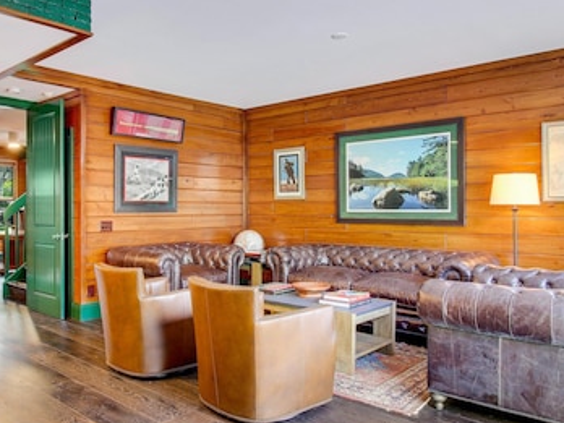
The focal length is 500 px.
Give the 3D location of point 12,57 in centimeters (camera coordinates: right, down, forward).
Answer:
(-204, -116, 361)

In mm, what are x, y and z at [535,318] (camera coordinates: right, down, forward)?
(1288, 554, 2738)

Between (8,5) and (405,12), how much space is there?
2.69 metres

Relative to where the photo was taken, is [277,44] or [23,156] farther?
[23,156]

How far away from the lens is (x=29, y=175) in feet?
19.3

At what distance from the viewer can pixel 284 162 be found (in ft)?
22.5

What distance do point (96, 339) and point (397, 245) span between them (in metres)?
3.44

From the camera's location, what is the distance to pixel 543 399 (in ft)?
9.23

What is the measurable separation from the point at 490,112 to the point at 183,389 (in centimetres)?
403

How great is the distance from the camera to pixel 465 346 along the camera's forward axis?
9.93 ft

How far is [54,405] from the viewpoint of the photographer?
2.99 meters

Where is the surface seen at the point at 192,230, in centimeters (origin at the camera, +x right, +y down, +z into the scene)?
(-119, 26, 645)

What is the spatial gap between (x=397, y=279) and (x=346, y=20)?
96.7 inches

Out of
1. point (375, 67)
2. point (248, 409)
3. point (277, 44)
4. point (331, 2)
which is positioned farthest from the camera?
point (375, 67)

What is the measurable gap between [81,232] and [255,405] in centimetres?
330

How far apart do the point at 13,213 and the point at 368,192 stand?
5.19 meters

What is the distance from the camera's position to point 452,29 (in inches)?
168

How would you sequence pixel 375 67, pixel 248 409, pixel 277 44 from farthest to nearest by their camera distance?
pixel 375 67 → pixel 277 44 → pixel 248 409

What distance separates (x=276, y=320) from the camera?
281 centimetres

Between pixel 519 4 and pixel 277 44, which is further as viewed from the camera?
pixel 277 44

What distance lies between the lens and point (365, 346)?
13.1 feet

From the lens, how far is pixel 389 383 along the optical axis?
3.62 m

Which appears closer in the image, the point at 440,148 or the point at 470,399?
the point at 470,399
